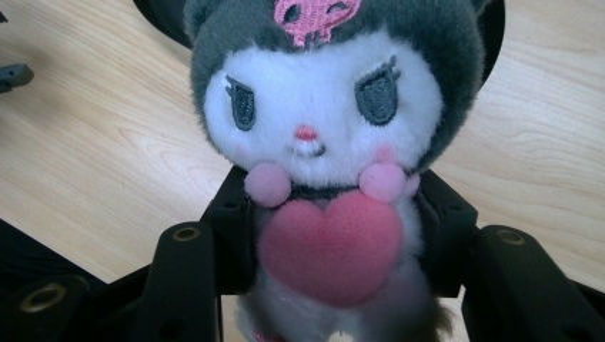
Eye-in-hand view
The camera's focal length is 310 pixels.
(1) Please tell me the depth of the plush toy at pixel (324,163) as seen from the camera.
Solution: 2.9 inches
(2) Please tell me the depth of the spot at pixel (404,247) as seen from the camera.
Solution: 3.2 inches
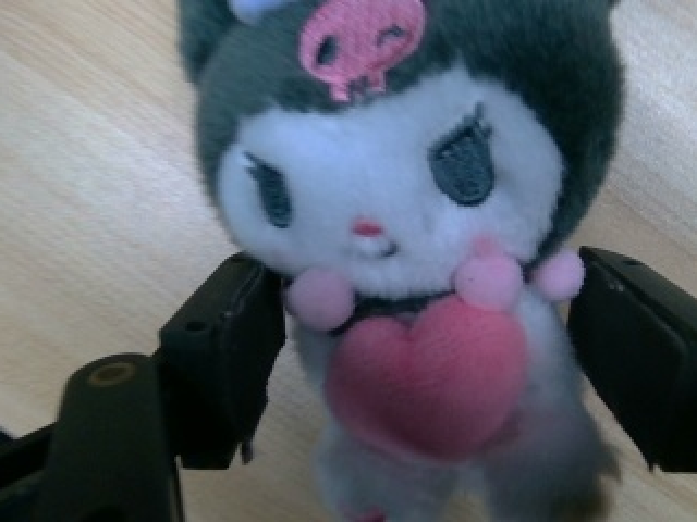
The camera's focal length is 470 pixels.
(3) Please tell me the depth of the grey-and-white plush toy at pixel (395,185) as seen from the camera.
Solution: 2.3 inches
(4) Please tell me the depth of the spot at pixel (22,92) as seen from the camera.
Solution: 4.9 inches
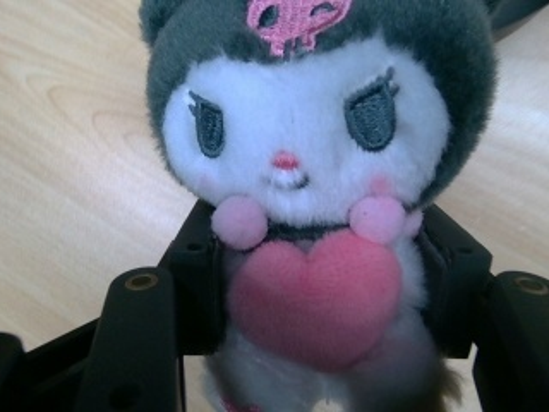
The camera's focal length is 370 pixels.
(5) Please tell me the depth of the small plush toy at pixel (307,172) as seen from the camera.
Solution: 2.8 inches
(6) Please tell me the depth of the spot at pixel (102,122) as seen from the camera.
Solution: 7.9 inches
